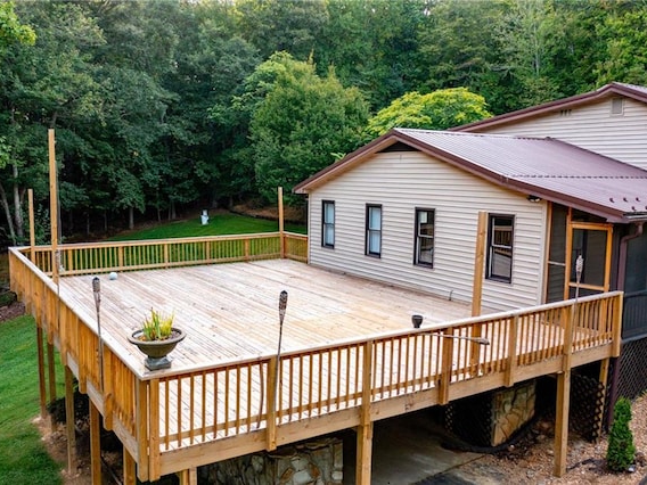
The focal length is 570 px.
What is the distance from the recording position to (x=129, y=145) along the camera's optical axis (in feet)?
94.7

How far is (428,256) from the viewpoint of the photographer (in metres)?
12.1

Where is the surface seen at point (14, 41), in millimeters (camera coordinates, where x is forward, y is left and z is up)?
(19763, 10900, 7087)

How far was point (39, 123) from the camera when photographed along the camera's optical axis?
23.9 meters

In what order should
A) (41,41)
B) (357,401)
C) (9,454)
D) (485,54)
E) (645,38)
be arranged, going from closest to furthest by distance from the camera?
(357,401)
(9,454)
(41,41)
(645,38)
(485,54)

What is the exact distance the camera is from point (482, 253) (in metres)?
7.41

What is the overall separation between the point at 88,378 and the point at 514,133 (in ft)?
40.4

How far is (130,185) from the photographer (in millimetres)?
30220

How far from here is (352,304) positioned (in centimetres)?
1094

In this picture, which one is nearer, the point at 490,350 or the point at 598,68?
the point at 490,350

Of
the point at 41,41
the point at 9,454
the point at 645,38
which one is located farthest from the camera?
the point at 645,38

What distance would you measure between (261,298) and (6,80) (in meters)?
15.5

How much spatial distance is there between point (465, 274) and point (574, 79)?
909 inches

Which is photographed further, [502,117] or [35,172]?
[35,172]

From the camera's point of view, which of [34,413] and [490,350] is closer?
[490,350]

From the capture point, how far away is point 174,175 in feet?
109

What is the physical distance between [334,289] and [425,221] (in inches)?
95.7

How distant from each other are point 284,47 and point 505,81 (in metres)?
14.0

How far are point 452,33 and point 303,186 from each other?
23.6 m

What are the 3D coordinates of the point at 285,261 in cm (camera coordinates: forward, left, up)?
(1632, 110, -54)

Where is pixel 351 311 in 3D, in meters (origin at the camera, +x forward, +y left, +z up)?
(10.39, -0.51, -1.26)

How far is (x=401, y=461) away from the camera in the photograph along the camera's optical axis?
8.31m

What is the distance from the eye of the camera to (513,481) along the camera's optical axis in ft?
26.0
